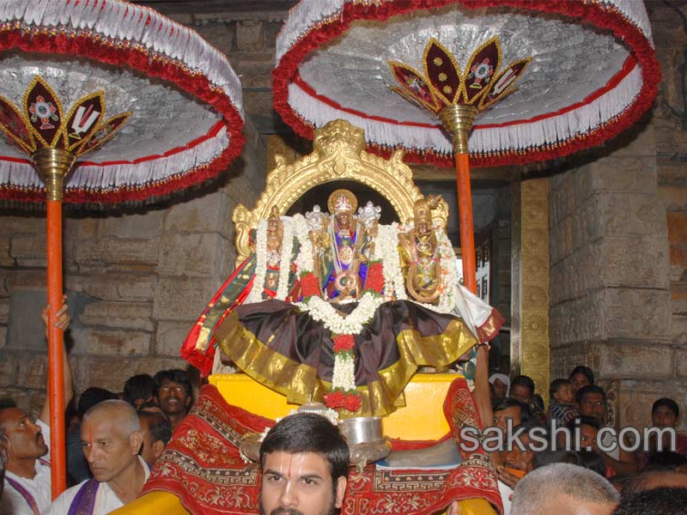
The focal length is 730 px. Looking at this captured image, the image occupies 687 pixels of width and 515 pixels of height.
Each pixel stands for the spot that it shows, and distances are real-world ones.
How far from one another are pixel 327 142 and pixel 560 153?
1.88 metres

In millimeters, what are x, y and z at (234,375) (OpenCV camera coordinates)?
(-595, 647, 3982)

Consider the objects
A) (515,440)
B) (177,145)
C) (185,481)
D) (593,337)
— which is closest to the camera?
(185,481)

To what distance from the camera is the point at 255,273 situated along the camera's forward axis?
4.33 m

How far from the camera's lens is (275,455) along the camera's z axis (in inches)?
94.7

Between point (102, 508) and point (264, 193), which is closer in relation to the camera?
point (102, 508)

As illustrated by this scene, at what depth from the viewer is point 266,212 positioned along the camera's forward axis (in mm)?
4472

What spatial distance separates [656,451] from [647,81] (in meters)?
2.48

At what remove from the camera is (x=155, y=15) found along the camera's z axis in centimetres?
367

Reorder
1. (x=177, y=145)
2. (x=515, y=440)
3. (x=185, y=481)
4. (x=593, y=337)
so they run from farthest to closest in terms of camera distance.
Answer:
(x=593, y=337) → (x=177, y=145) → (x=515, y=440) → (x=185, y=481)

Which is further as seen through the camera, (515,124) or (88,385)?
(88,385)

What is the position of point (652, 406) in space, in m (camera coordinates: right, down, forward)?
(2.65, 1.28, 6.27)

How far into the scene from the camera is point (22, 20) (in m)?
3.38

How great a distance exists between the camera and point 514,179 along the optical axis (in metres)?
8.28

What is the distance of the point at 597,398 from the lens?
5654 mm

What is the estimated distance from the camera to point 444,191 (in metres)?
12.1

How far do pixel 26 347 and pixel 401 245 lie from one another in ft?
14.9

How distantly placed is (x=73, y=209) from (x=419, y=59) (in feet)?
14.0

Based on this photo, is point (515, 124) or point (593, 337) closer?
point (515, 124)

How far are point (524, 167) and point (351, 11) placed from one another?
448 centimetres

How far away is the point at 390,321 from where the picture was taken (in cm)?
389

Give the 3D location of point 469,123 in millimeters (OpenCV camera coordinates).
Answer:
(825, -882, 4786)

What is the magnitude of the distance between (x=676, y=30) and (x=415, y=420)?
5.30 m
